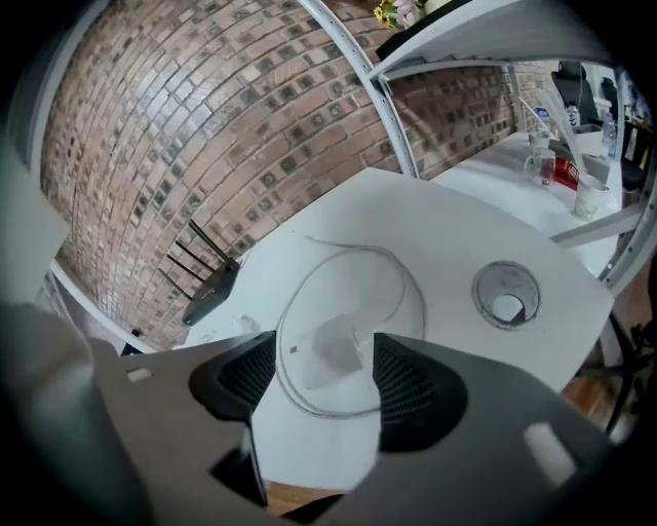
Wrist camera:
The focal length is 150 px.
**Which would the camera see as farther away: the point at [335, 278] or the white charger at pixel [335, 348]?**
point at [335, 278]

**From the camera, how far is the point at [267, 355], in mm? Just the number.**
76

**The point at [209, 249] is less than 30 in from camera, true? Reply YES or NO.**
YES

